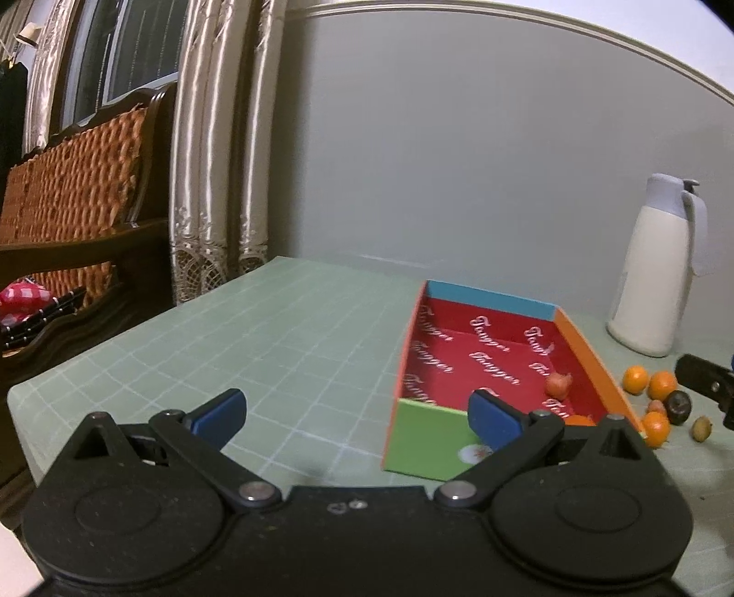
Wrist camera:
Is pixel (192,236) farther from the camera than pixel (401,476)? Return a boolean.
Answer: true
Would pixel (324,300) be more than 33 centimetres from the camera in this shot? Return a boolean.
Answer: true
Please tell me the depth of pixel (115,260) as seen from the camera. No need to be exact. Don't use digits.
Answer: fifty-seven centimetres
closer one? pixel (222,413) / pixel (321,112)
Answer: pixel (222,413)
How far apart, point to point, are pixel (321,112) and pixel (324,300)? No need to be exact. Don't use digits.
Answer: thirty-nine centimetres
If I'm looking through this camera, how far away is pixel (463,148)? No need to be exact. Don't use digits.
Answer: fifty-two centimetres
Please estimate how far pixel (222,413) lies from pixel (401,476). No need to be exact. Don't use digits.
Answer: thirteen centimetres
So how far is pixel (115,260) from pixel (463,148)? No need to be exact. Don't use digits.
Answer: seventy-one centimetres
